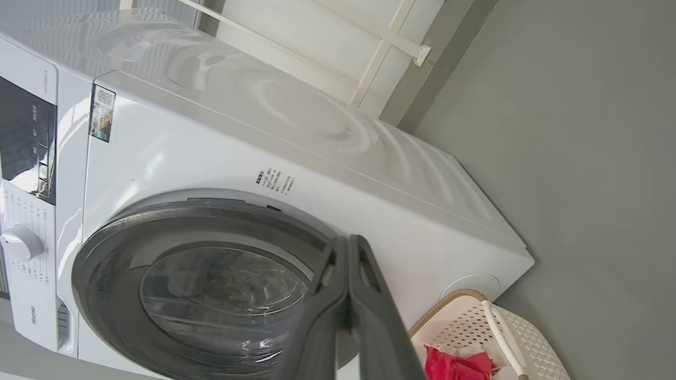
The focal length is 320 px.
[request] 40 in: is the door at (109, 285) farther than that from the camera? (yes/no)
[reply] No.
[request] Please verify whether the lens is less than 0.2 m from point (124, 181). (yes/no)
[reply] No.
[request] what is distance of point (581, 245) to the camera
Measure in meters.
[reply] Estimated at 0.495 m.
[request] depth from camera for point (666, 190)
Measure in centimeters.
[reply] 41.4 cm or so.
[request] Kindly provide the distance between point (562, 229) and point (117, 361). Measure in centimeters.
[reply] 84.0 cm
